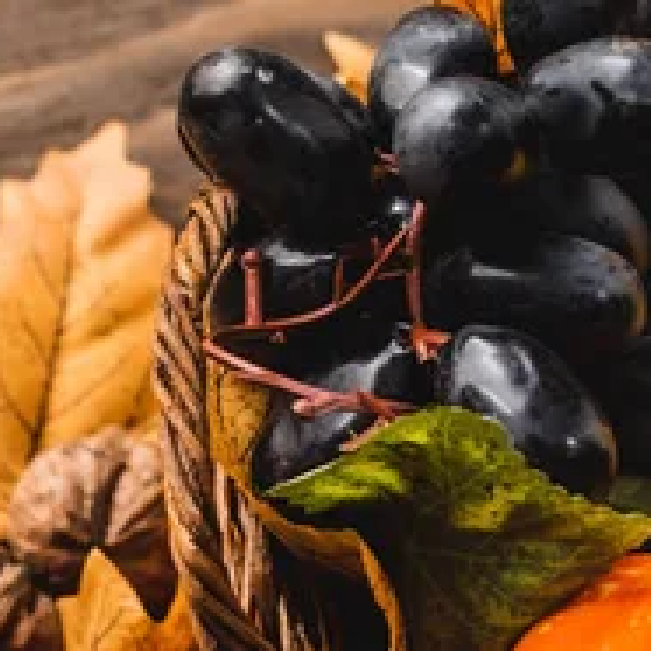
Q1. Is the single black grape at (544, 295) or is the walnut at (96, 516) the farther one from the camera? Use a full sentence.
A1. Ranking the single black grape at (544, 295) and the walnut at (96, 516) by depth, the farther comes out as the walnut.

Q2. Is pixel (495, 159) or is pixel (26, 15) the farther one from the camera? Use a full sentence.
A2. Ranking pixel (495, 159) and pixel (26, 15) by depth, the farther comes out as pixel (26, 15).

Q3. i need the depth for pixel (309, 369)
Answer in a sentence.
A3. The distance between the camera and pixel (309, 369) comes out to 17.0 inches.

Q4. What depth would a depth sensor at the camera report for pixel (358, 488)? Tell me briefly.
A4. Pixel (358, 488) lies at roughly 16.2 inches from the camera.

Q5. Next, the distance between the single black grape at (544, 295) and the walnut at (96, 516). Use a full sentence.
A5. From the single black grape at (544, 295) to the walnut at (96, 516) it is 3.7 inches.

